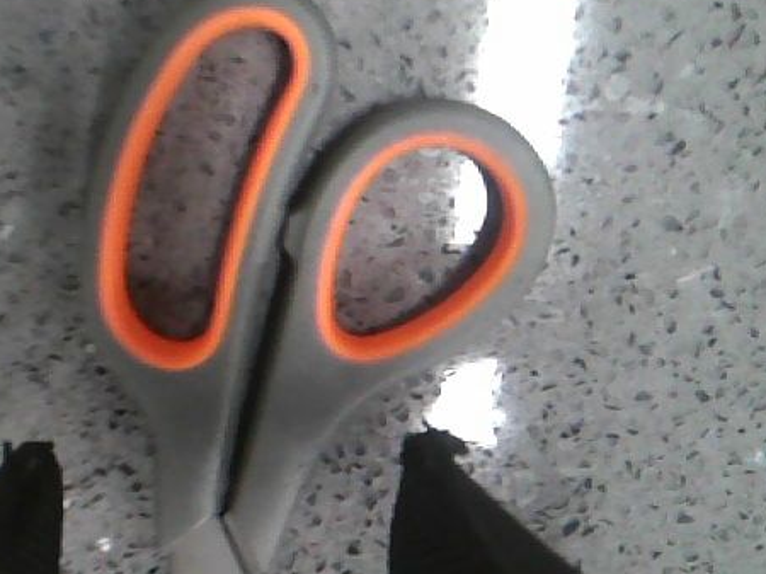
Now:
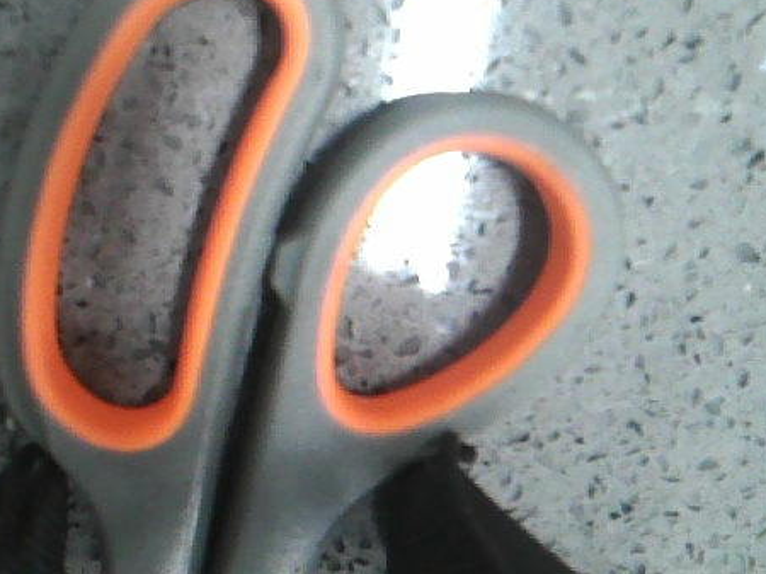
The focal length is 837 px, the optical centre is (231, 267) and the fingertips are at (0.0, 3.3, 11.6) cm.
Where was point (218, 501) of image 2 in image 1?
[244, 411]
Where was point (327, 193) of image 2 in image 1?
[325, 177]
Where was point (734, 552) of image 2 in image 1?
[667, 470]
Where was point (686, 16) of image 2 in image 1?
[617, 36]
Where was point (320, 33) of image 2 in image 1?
[317, 57]
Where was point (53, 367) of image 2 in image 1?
[121, 308]
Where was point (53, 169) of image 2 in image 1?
[125, 157]
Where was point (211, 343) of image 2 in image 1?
[237, 292]
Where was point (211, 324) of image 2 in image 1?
[236, 278]
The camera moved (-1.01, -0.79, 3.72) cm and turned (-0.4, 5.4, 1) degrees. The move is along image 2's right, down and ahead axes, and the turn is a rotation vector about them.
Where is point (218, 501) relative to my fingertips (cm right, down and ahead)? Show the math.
In image 1: (244, 411)
Lens distortion: small
Corrected for the turn = (244, 411) rotated by (0.4, -5.4, -1) degrees = (167, 406)
Disparity in y = 406 - 501 = -95 px
Pixels from centre = 406 - 267 = 139 px
Depth = (focal length · move down - pixels from centre · move ahead) / disparity = (837 · (-0.79) - 139 · 3.72) / (-95) = (-661.23 - 517.08) / (-95) = -1178.31 / (-95) = 12.4 cm
Right of the camera = (x - centre x) · depth / focal length = (218 - 231) · 12.4 / 837 = -0.2 cm
Down from the camera = (y - centre y) · depth / focal length = (501 - 267) · 12.4 / 837 = 3.5 cm
Offset = (right, down, depth) - fingertips = (-0.2, 3.5, 12.4) - (0.0, 3.3, 11.6) = (-0.2, 0.2, 0.8) cm
If I closed now, would that point be between the fingertips? maybe
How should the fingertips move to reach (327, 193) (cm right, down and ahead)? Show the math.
In image 1: (325, 177)
Lens distortion: small
Corrected for the turn = (325, 177) rotated by (0.4, -5.4, -1) degrees = (244, 171)
Disparity in x = 244 - 327 = -83 px
Pixels from centre = 244 - 231 = 13 px
Depth = (focal length · move right - pixels from centre · move ahead) / disparity = (837 · (-1.01) - 13 · 3.72) / (-83) = (-845.37 - 48.36) / (-83) = -893.73 / (-83) = 10.8 cm
Right of the camera = (x - centre x) · depth / focal length = (327 - 231) · 10.8 / 837 = 1.2 cm
Down from the camera = (y - centre y) · depth / focal length = (193 - 267) · 10.8 / 837 = -1.0 cm
Offset = (right, down, depth) - fingertips = (1.2, -1.0, 10.8) - (0.0, 3.3, 11.6) = (1.2, -4.3, -0.8) cm
If I closed now, would that point be between the fingertips? no
